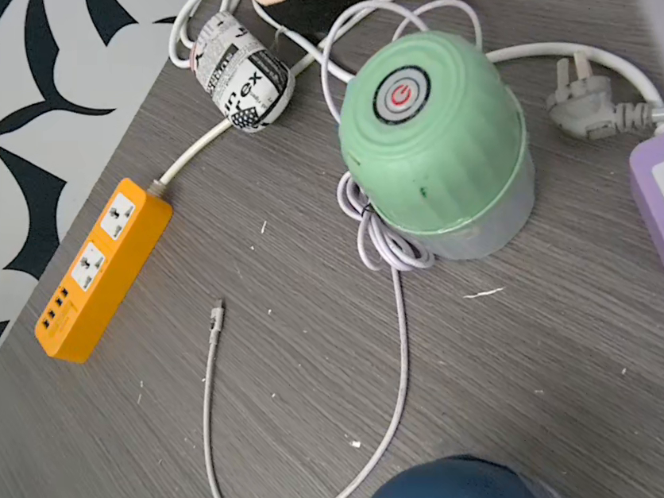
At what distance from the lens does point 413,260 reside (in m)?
0.34

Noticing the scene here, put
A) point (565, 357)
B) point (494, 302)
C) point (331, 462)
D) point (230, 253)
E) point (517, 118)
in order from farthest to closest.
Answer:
point (230, 253) > point (331, 462) > point (494, 302) > point (565, 357) > point (517, 118)

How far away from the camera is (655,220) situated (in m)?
0.25

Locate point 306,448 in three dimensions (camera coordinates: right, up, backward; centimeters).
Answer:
(-1.7, -12.3, -34.8)

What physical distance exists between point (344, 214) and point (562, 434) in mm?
203

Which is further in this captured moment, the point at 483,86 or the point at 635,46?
the point at 635,46

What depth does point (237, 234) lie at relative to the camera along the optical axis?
1.474 ft

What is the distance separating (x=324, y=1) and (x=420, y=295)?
8.75 inches

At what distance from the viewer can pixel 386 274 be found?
1.176ft

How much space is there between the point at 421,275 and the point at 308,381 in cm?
10.3

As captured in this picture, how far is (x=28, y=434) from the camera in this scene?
0.51 meters

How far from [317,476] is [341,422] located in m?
0.04

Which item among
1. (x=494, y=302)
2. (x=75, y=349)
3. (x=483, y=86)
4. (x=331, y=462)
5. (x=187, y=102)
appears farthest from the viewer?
(x=187, y=102)

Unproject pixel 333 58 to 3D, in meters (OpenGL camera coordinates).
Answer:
(0.002, 0.146, -0.446)

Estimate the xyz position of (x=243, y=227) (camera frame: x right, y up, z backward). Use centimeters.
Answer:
(-7.3, 1.6, -44.7)

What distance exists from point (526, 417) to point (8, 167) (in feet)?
1.84

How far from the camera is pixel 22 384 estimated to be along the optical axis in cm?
54.4

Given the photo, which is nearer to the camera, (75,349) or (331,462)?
(331,462)

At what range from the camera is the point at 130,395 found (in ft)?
1.50

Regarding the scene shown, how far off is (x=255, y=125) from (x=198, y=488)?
0.841 ft

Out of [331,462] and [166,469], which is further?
[166,469]

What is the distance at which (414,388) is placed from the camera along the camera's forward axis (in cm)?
32.1

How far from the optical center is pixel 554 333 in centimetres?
28.7
